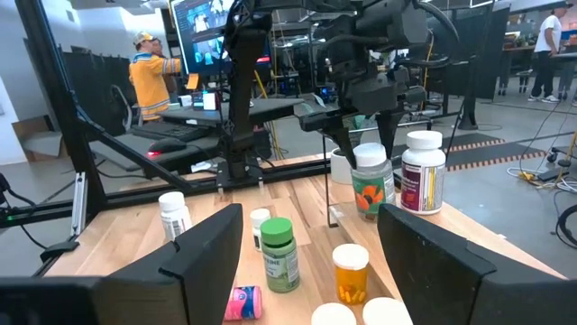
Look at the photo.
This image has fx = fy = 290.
Give me the width of the red label seen at (422, 177), please. (in mm) A rough figure will do. Use a full sentence.
For the red label seen at (422, 177), the width is 61 mm.
What's the camera depth reading for the green-and-orange label seen at (370, 191), in mm? A rough figure will do. Use a full sentence.
From the lens, the green-and-orange label seen at (370, 191) is about 447 mm away.
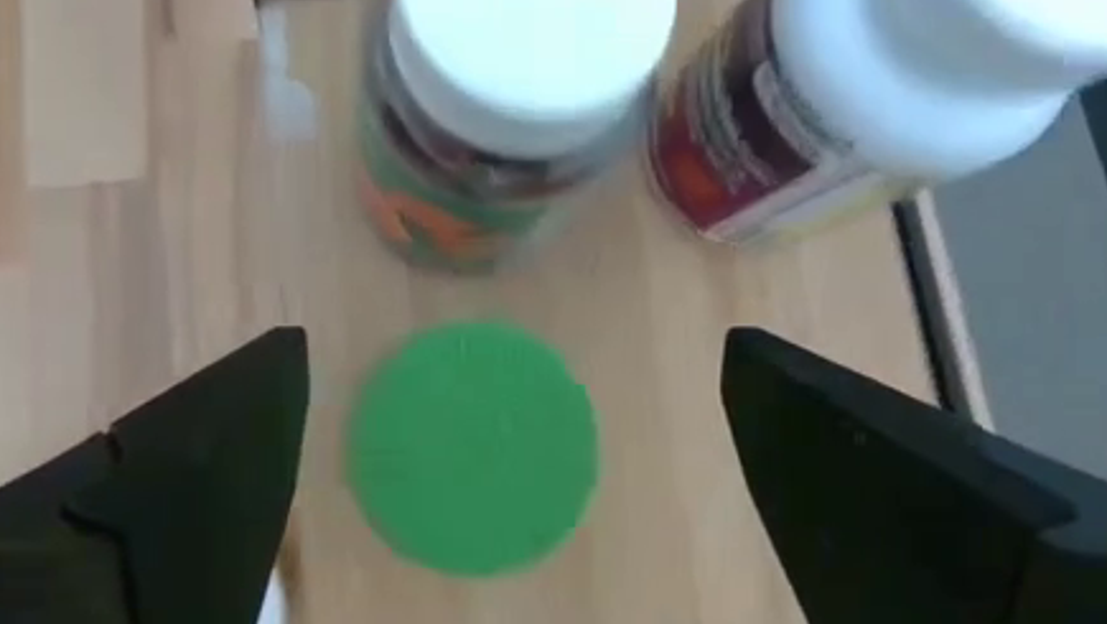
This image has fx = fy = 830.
Give me the width of the green bottle, please. (in mm) A rough figure will do. Use a full sentence.
For the green bottle, the width is 43 mm.
What's the camera depth reading for the green bottle, in mm? A rough figure will do. Use a full sentence.
From the lens, the green bottle is about 140 mm away.
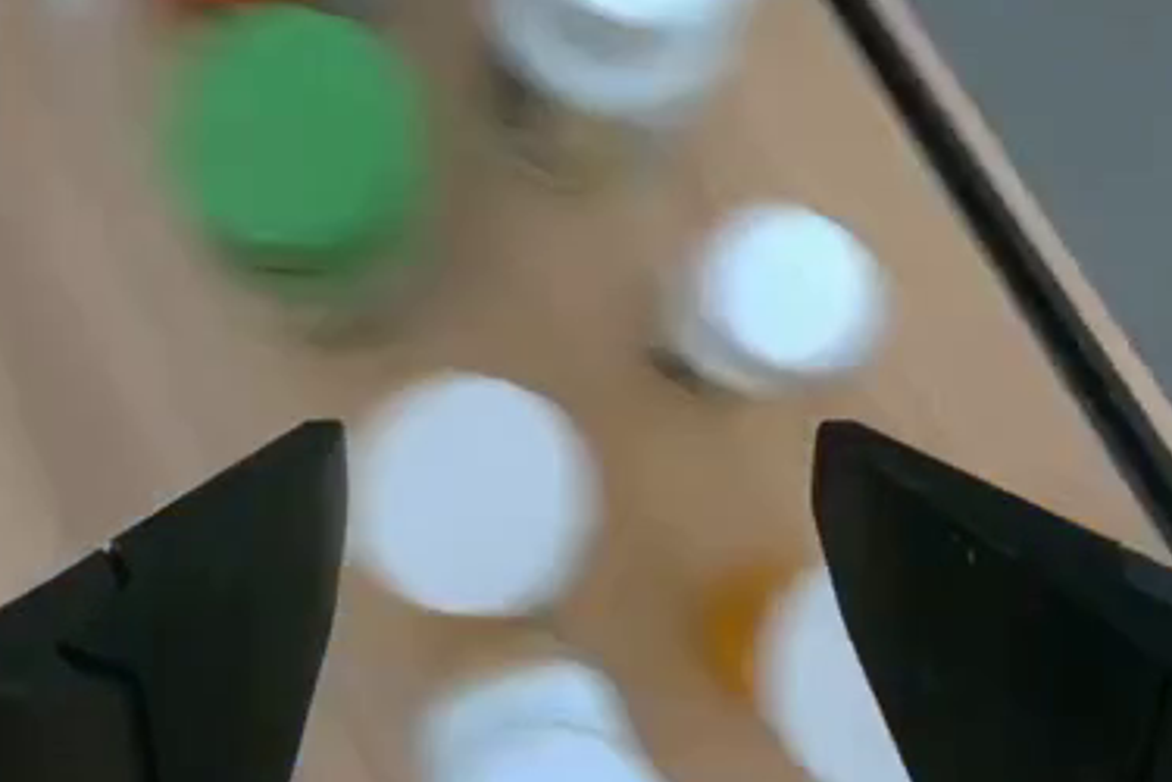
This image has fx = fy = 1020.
Give me the width of one of the caps, please. (in mm) A rough figure will do. Use a full sentence.
For one of the caps, the width is 44 mm.
What's the camera depth reading for the caps, in mm? A rough figure will do. Use a full sentence.
From the lens, the caps are about 172 mm away.
